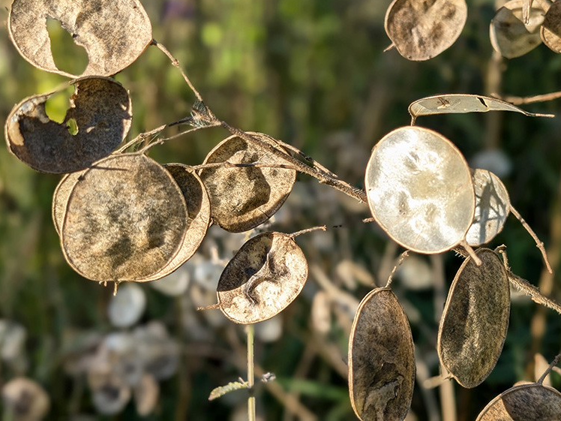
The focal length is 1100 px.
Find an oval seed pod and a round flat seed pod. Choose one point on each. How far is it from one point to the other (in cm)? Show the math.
Oval seed pod: at (475, 320), depth ≈ 31.5 cm
Round flat seed pod: at (82, 18), depth ≈ 32.1 cm
Gap in the image plane ≈ 14.3 cm
Depth gap = 32.1 - 31.5 = 0.6 cm
Total distance = √(gap in the image plane² + depth gap²) = √(14.3² + 0.6²) = 14.3 cm
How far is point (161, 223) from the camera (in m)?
0.308
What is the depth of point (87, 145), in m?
0.312
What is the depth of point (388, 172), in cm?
30.3
